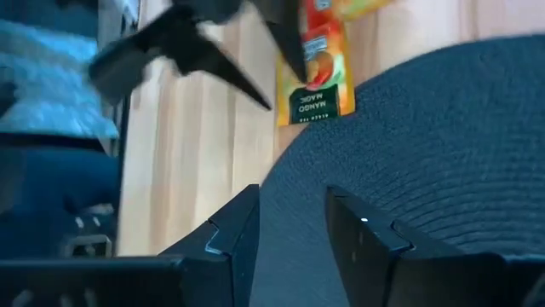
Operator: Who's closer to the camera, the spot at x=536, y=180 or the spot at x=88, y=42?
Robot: The spot at x=536, y=180.
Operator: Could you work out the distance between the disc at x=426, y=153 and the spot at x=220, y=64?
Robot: ~5.4 in.
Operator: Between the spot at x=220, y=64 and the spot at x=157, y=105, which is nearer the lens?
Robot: The spot at x=220, y=64.
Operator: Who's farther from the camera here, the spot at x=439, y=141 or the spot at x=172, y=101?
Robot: The spot at x=172, y=101.
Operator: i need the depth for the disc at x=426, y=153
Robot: ~6.7 in.
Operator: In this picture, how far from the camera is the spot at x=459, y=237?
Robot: ~6.2 in.
